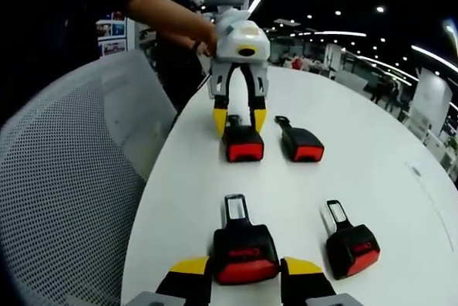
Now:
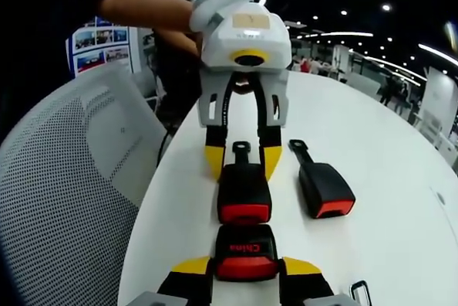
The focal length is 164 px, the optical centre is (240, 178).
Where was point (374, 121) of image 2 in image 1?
[355, 110]
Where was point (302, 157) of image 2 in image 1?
[285, 126]
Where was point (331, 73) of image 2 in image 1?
[323, 71]
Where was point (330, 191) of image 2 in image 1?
[304, 141]
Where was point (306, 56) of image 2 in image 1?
[298, 54]
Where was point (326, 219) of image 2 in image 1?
[303, 163]
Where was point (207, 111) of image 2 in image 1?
[215, 86]
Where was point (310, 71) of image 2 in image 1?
[301, 68]
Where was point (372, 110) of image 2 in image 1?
[355, 102]
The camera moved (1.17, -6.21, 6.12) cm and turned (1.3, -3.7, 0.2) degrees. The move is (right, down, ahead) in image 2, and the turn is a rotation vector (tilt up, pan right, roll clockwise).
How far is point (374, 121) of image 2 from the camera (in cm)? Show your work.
Same point in image 1: (355, 110)
Lens distortion: too large to triangulate
Estimated depth ≈ 42.2 cm
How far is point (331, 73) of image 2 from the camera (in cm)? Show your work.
Same point in image 1: (323, 71)
Lens distortion: too large to triangulate
Estimated depth ≈ 367.7 cm
